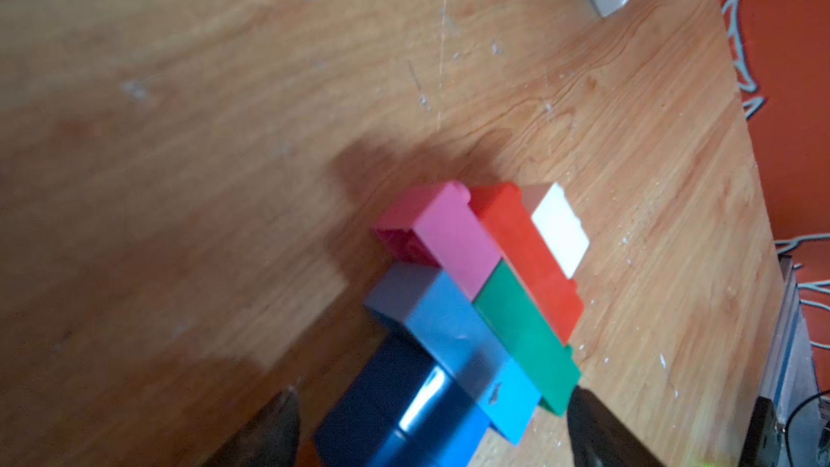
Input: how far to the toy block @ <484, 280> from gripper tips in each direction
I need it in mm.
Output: right 18 millimetres, up 22 millimetres, forward 25 millimetres
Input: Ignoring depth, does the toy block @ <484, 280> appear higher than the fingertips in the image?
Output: yes
